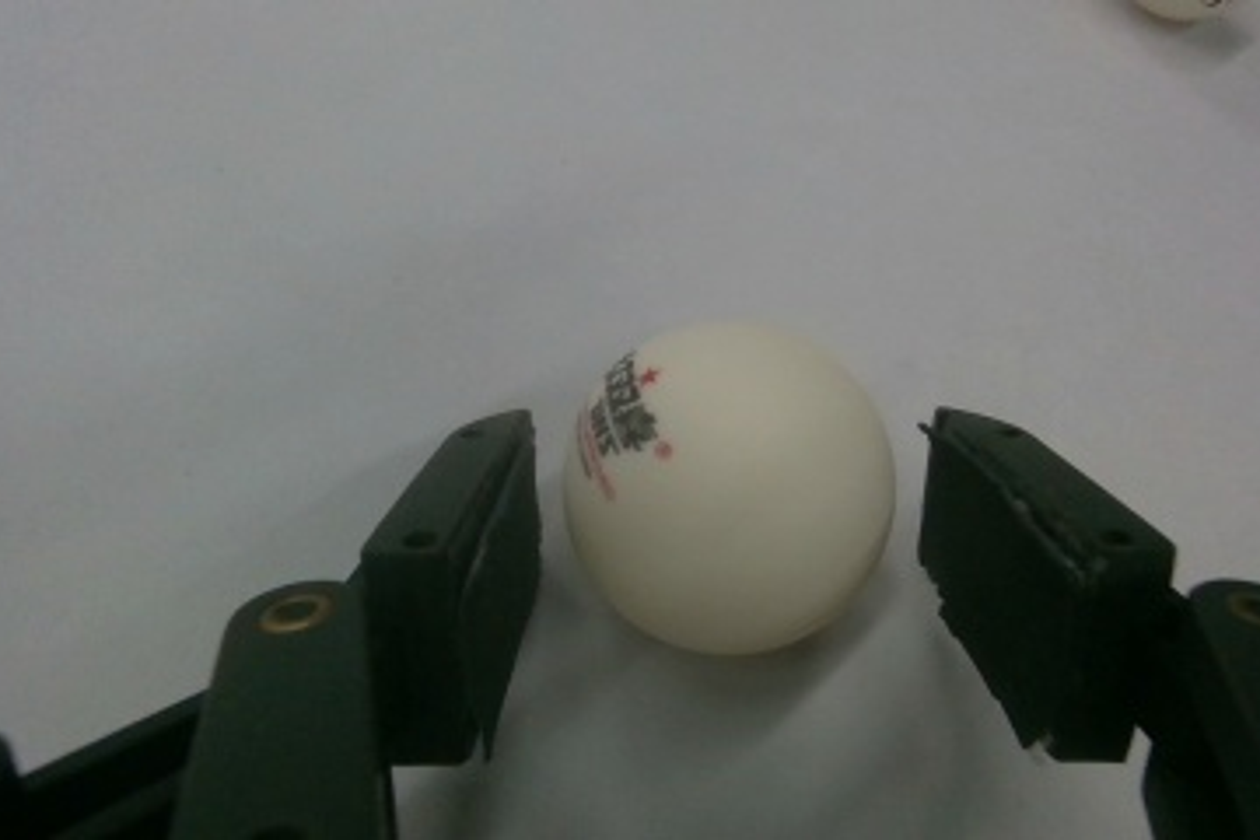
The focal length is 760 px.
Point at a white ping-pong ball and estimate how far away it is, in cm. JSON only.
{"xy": [729, 484], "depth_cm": 7.7}
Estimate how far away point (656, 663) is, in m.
0.102
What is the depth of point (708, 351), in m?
0.082
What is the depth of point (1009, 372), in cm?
13.6
